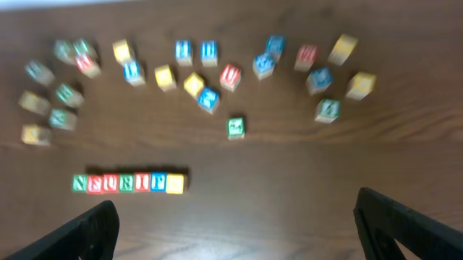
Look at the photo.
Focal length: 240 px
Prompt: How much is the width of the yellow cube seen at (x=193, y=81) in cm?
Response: About 3.7 centimetres, judging by the image.

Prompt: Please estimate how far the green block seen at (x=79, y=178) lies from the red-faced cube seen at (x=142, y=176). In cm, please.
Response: Somewhere around 12.1 centimetres.

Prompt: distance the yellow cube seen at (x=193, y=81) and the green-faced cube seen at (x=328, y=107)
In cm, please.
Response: That's roughly 25.1 centimetres.

